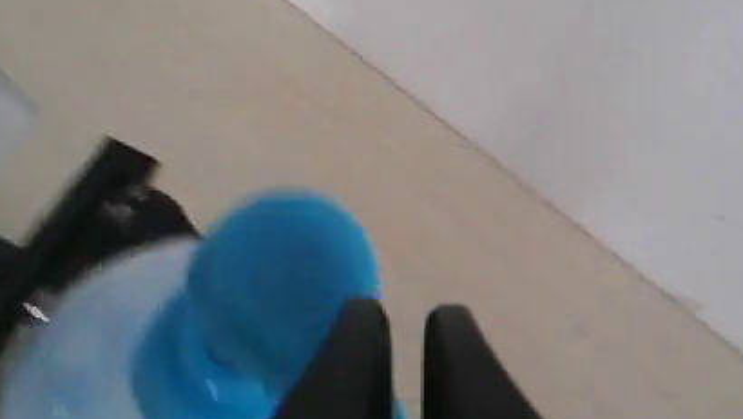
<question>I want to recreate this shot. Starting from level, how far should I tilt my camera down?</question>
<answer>around 47°</answer>
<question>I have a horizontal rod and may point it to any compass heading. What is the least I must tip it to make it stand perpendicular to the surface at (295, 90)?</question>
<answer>around 90°</answer>
